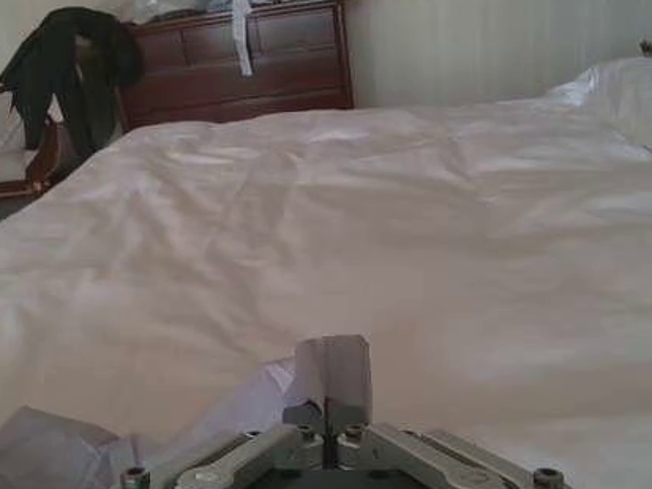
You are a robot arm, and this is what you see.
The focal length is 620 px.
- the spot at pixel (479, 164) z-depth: 3.4 feet
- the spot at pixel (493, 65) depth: 11.2 feet
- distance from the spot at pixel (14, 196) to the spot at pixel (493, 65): 8.5 feet
